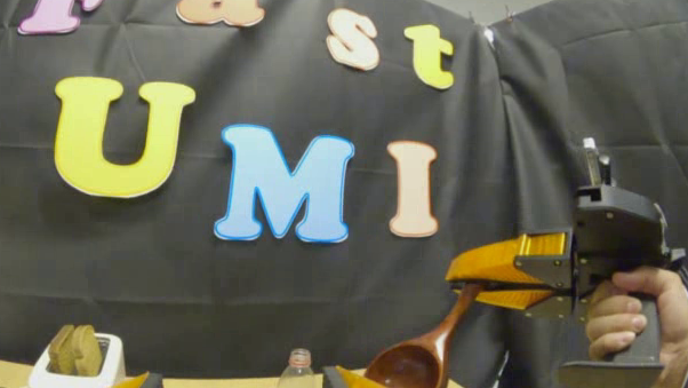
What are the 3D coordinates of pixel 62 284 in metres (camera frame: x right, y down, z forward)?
(-0.666, 0.245, 0.655)

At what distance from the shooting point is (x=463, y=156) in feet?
3.993

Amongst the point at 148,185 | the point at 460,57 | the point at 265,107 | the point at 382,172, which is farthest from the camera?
the point at 460,57

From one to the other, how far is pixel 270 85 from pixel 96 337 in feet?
2.691

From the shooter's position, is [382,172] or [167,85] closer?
[167,85]

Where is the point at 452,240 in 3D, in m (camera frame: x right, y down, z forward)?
(0.380, 0.172, 1.215)

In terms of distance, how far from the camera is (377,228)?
42.52 inches

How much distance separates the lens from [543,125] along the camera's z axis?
44.15 inches

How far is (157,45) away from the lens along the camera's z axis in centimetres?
80.5

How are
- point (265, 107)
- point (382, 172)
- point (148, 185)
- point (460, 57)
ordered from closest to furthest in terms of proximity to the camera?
point (148, 185) → point (265, 107) → point (382, 172) → point (460, 57)

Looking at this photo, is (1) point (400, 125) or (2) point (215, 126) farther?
(1) point (400, 125)

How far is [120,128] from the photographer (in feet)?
2.478

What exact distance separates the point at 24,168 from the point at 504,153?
4.857ft

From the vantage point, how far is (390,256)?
1.100 m

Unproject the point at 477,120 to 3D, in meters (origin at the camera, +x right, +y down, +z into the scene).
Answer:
(0.498, -0.300, 1.252)

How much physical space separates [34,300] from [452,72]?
1551 millimetres

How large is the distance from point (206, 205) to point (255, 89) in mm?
378

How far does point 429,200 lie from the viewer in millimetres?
1171

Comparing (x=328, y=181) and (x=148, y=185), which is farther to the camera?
(x=328, y=181)

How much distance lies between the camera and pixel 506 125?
1.250 m

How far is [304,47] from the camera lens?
3.288 feet

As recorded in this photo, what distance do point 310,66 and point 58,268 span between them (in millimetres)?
925

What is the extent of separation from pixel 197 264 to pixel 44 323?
452 millimetres
